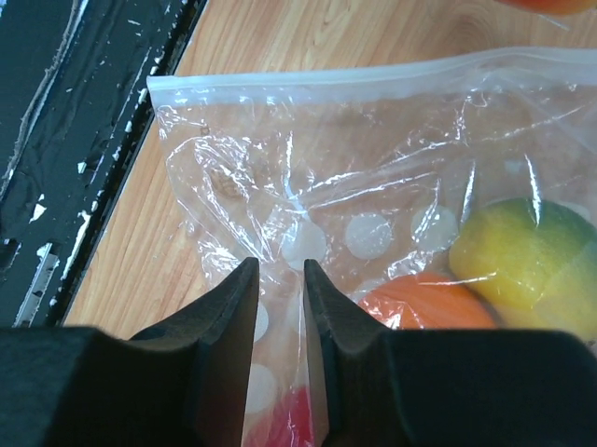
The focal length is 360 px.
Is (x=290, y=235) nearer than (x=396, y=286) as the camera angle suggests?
No

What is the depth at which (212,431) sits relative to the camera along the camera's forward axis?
7.5 centimetres

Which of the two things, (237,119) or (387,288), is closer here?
(387,288)

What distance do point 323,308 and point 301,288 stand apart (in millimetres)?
139

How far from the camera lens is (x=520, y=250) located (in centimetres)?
15.5

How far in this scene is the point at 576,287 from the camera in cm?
14.8

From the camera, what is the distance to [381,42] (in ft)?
0.762

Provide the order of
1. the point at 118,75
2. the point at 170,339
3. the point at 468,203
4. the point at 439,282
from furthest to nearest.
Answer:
1. the point at 118,75
2. the point at 468,203
3. the point at 439,282
4. the point at 170,339

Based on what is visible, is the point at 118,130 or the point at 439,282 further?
the point at 118,130

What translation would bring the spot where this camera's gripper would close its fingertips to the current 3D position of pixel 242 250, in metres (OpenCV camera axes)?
(-0.028, 0.000, 0.085)

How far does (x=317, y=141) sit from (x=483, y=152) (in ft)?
0.342

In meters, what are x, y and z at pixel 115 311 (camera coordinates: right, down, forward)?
(-0.120, 0.060, 0.240)

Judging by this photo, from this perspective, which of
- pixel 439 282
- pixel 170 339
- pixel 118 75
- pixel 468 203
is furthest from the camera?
pixel 118 75

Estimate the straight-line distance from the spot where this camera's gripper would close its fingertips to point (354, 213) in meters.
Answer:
0.095

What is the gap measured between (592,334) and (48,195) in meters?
0.317

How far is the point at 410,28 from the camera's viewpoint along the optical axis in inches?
9.11

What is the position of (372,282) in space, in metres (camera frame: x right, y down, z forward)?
(0.048, 0.039, 0.228)

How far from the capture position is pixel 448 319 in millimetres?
171

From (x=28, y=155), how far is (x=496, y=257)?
0.959 ft

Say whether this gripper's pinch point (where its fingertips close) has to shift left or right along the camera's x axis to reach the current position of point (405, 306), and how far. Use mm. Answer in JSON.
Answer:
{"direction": "right", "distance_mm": 60}

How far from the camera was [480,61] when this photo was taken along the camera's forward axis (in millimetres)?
227

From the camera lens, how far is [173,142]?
0.241 meters

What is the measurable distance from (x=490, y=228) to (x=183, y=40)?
8.80 inches

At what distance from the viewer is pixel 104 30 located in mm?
246

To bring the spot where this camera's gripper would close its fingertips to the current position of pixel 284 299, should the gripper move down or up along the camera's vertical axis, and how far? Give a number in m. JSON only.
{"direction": "down", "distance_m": 0.030}

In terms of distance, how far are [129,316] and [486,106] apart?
0.877 ft

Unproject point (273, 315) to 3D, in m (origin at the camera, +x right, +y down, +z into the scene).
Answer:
(-0.014, 0.060, 0.232)
